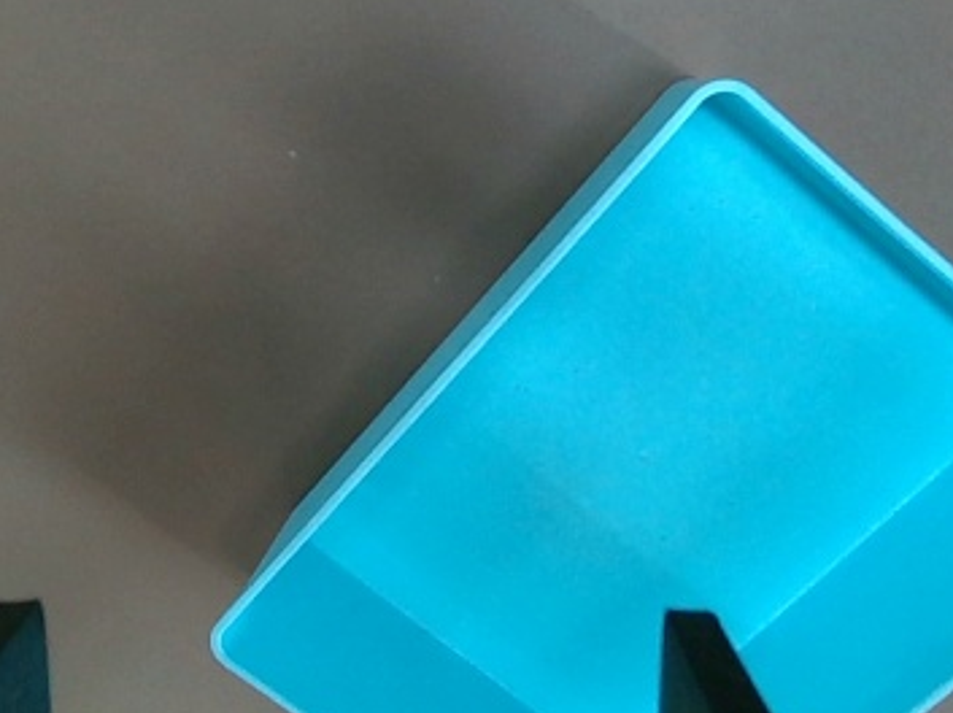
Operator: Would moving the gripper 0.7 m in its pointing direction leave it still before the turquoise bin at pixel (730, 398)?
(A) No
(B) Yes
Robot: (A) No
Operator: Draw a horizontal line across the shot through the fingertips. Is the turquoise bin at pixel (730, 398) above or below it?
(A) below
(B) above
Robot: (B) above
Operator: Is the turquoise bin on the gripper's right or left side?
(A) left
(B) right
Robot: (B) right
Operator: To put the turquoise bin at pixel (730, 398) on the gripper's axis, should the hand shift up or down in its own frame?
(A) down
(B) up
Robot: (A) down
